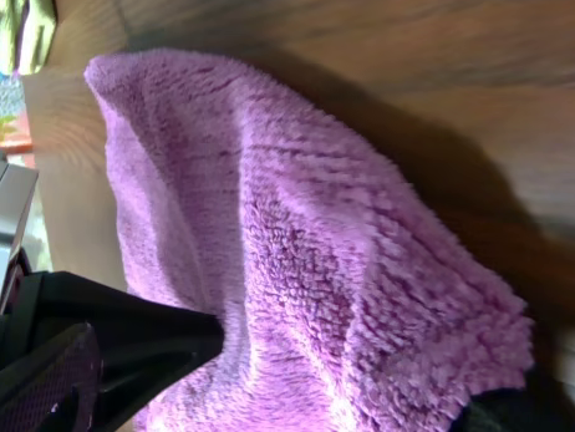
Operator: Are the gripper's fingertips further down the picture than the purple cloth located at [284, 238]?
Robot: Yes.
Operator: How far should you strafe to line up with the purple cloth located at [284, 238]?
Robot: Close to 1.2 centimetres right.
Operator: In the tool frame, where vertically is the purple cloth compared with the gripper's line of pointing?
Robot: The purple cloth is 1.7 centimetres up.
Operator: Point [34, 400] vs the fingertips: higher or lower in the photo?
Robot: In the photo, point [34, 400] appears lower than the fingertips.
